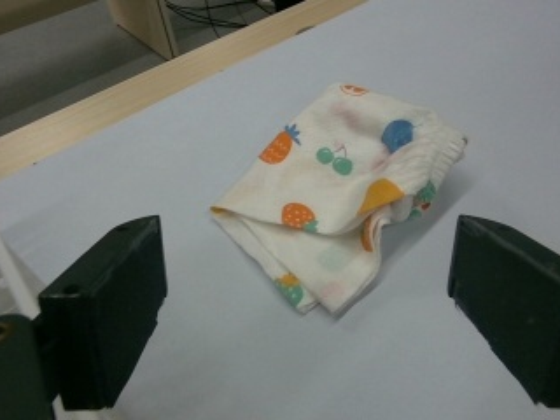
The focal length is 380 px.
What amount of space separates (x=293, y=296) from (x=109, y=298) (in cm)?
17.4

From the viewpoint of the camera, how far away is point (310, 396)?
0.204 m

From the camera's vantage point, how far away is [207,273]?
0.840 feet

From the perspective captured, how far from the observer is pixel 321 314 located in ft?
0.768

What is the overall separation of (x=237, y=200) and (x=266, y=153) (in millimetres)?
48

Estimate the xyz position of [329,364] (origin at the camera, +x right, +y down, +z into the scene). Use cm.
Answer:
(2.8, 8.8, 21.4)

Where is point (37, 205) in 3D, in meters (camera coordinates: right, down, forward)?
(-0.196, -0.003, 0.304)

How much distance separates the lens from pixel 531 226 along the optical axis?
0.267 m

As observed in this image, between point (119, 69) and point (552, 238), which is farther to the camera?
point (119, 69)

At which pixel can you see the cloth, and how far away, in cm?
[340,195], 27.6 cm

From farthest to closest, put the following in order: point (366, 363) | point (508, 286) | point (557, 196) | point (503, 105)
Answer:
point (503, 105) → point (557, 196) → point (366, 363) → point (508, 286)

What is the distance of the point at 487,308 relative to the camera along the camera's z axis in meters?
0.085

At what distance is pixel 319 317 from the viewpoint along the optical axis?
233 millimetres

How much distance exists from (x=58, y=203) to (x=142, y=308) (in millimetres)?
266

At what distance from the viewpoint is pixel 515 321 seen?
0.076 metres

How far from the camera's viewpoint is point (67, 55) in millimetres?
1912

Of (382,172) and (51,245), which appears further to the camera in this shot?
(51,245)

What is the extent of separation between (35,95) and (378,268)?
1.943 meters
